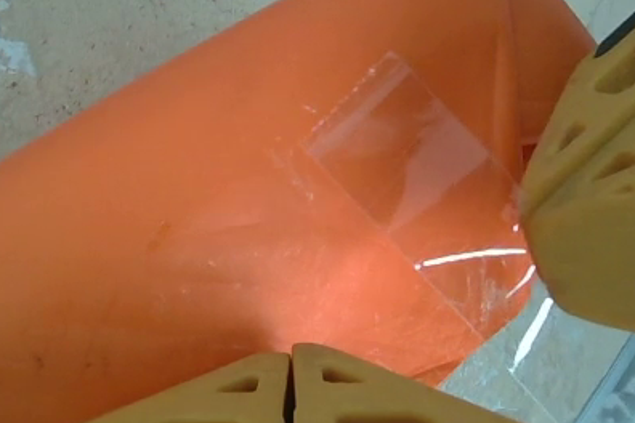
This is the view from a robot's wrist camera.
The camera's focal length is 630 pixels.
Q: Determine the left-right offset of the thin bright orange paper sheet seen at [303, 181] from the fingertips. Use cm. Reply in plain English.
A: It comes to 0.3 cm right.
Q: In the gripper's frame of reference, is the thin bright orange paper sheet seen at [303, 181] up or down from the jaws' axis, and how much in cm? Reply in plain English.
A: Roughly 2.4 cm up.
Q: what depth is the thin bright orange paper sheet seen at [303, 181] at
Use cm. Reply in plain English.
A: The depth is 9.8 cm.
